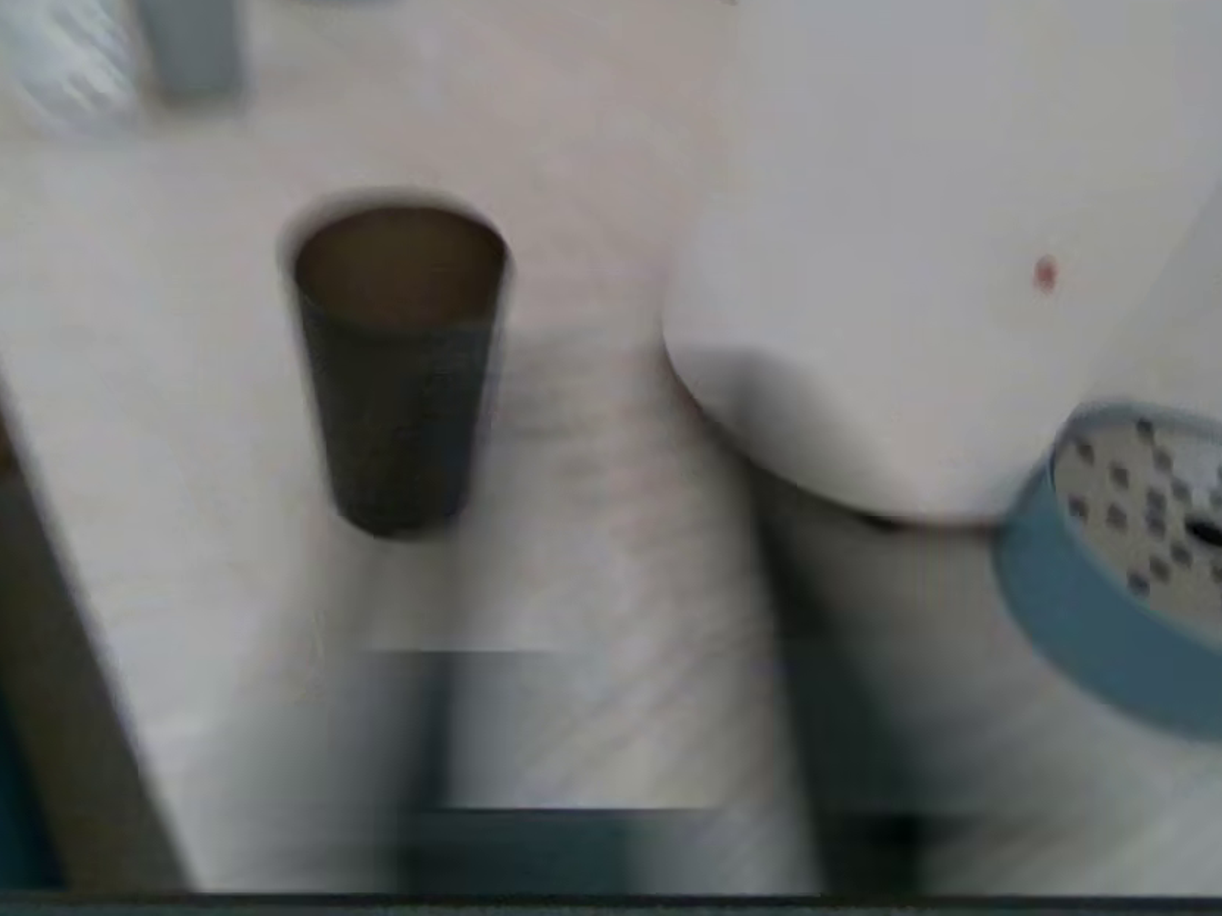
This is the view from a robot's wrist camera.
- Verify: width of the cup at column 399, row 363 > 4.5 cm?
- Yes
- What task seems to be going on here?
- Possibly handling items on a table
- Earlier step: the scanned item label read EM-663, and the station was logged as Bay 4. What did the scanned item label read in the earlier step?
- The scanned item label read EM-663.
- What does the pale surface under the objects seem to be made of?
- Possibly light wood or laminate
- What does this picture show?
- A blurry view of a pale tabletop with a dark tapered cup, a large white rounded object with a small red spot, and part of a round blue item with a dotted top.
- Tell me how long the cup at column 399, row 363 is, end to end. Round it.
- 13 cm
